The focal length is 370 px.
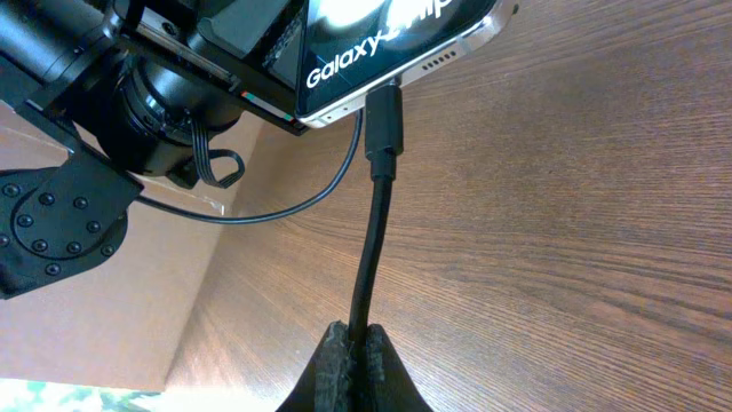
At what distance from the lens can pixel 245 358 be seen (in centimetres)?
50.6

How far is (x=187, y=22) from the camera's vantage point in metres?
0.159

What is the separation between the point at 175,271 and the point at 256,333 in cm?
37.9

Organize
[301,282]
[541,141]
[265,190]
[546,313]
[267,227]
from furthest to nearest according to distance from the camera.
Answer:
1. [265,190]
2. [267,227]
3. [301,282]
4. [541,141]
5. [546,313]

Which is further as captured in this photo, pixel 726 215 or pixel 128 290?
pixel 128 290

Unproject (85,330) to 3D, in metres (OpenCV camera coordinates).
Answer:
(-0.534, 0.241, 0.708)

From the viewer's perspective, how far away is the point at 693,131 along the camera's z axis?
0.191 m

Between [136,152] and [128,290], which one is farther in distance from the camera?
[128,290]

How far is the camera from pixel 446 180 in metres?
0.322

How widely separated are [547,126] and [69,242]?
30.1 centimetres

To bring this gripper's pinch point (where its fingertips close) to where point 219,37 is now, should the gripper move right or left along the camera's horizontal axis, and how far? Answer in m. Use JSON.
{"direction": "left", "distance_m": 0.057}

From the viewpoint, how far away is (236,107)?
19.8 cm

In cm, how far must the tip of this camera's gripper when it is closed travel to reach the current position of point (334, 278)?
31.3

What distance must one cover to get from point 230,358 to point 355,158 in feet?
1.144

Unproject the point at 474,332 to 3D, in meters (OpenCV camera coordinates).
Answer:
(0.075, 0.086, 0.249)

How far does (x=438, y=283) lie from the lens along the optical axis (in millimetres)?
288

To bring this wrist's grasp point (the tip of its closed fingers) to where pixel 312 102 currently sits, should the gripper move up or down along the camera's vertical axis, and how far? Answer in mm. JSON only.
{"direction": "up", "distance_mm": 67}

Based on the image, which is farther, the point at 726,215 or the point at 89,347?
the point at 89,347

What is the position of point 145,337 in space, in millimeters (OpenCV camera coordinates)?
(-447, 273, 759)

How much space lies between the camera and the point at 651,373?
0.170 m

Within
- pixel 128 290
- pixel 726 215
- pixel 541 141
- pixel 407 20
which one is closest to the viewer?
pixel 407 20

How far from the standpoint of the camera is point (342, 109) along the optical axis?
11.0 centimetres

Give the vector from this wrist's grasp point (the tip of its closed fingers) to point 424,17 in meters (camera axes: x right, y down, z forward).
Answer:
(0.015, -0.080, -0.005)

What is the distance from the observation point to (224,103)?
19.0 cm

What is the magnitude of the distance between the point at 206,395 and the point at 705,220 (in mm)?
633

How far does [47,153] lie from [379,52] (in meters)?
0.790

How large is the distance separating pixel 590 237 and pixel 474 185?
99mm
